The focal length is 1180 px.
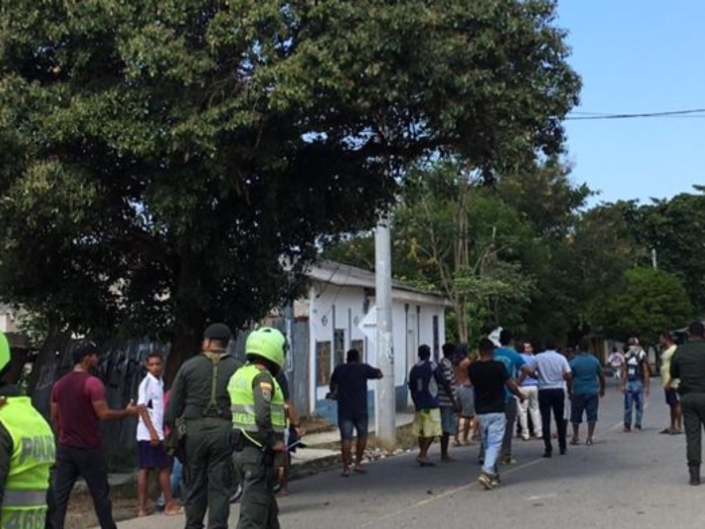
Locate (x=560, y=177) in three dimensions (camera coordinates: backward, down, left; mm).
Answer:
(-54691, -4057, -9718)

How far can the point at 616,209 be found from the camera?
192 ft

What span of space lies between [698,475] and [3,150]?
8378 millimetres

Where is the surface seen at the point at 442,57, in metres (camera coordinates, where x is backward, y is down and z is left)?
(-12.79, -2.23, -0.98)

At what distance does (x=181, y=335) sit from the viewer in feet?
50.9

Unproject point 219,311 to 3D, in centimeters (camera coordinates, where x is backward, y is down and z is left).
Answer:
(-1570, 62, 176)

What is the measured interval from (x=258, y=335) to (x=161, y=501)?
6378 millimetres

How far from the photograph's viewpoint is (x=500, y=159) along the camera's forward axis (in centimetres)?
1412

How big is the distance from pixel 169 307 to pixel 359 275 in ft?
50.5

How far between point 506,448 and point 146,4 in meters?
7.59

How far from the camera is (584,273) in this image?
53.8 m

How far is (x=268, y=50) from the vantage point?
12706 mm

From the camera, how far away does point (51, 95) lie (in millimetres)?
13018

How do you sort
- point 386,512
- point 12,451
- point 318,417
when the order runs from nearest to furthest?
1. point 12,451
2. point 386,512
3. point 318,417

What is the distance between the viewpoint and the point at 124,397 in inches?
762

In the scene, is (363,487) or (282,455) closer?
(282,455)

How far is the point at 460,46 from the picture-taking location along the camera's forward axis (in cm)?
1295

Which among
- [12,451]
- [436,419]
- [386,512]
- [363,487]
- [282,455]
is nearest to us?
[12,451]

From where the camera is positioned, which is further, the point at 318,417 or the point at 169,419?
the point at 318,417

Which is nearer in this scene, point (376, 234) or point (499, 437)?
point (499, 437)

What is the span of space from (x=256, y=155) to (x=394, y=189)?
3.28 m

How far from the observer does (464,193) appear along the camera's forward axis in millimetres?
42120

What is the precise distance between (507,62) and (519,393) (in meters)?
7.69
